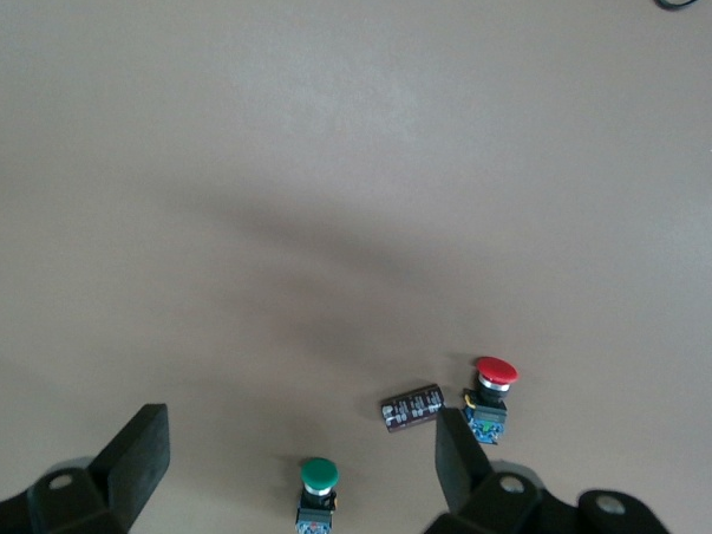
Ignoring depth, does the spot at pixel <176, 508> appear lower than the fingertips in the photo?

Yes.

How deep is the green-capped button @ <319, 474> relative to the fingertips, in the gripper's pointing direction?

Close to 27.7 cm.

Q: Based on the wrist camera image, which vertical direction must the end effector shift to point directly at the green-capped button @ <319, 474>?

Go down to aim at the green-capped button @ <319, 474>.

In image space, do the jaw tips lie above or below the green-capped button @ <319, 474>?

The jaw tips appear above the green-capped button @ <319, 474> in the photo.

